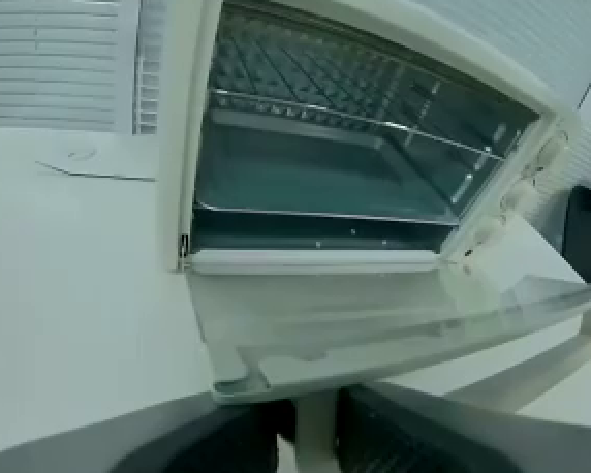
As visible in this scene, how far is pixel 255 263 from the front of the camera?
0.295 metres

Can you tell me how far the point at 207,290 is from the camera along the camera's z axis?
0.962ft

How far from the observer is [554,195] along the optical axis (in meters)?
0.871

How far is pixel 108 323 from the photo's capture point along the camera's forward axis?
0.239m

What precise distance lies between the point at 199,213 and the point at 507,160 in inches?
12.46

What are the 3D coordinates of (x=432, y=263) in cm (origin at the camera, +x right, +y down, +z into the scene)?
(18.1, 3.6, 39.0)

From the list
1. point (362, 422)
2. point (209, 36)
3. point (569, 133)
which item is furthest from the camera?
point (569, 133)

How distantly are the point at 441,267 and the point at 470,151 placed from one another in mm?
165

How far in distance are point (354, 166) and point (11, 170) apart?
471 millimetres

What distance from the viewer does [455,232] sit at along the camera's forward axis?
362 mm

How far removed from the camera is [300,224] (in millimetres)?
344

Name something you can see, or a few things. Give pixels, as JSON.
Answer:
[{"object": "wire rack", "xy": [352, 100]}, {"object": "handle", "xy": [315, 434]}]

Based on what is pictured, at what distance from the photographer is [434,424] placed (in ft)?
0.228

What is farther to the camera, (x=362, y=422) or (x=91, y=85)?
(x=91, y=85)

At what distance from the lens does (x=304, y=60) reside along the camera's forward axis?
0.390m

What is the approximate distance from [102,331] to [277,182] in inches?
8.43

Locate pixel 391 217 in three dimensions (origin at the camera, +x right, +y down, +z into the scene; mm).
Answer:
(98, -19, 309)
